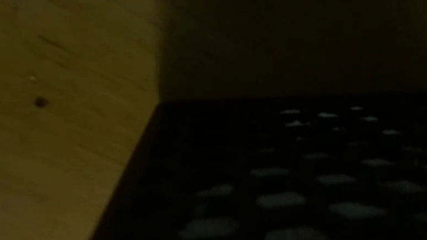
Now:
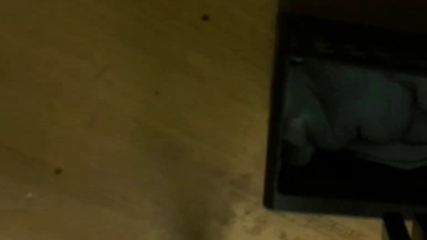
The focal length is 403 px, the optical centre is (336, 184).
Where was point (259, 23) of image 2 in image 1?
[139, 108]
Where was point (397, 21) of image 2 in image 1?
[357, 97]
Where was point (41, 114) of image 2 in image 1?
out of view
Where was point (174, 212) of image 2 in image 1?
out of view
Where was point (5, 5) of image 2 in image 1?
out of view
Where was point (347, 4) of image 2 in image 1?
[281, 75]
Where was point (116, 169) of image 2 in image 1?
out of view
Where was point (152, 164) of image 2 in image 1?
out of view
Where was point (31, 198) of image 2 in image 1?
out of view
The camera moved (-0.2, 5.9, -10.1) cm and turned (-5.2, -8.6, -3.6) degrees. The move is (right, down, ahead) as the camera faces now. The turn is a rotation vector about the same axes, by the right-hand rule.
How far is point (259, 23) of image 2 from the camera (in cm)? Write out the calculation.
Match in image 1: (139, 108)
Lens distortion: small
Without the rotation = (139, 108) rotated by (5.2, 8.6, 3.6) degrees = (212, 65)
Shift in x = 212 − 259 = -47 px
Pixels from centre = 212 − 336 = -124 px
Depth = (focal length × move right − pixels from centre × move ahead) ÷ shift = (403 × (-0.2) − (-124) × (-10.1)) ÷ (-47) = (-80.6 − 1252.4) ÷ (-47) = -1333 ÷ (-47) = 28.4 cm
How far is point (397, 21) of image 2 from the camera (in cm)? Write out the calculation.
Match in image 1: (357, 97)
Lens distortion: small
Without the rotation = (357, 97) rotated by (5.2, 8.6, 3.6) degrees = (427, 59)
Shift in y = 59 − 21 = 38 px
Pixels from centre = 59 − 184 = -125 px
Depth = (focal length × move down − pixels from centre × move ahead) ÷ shift = (403 × 5.9 − (-125) × (-10.1)) ÷ 38 = (2377.7 − 1262.5) ÷ 38 = 1115.2 ÷ 38 = 29.3 cm
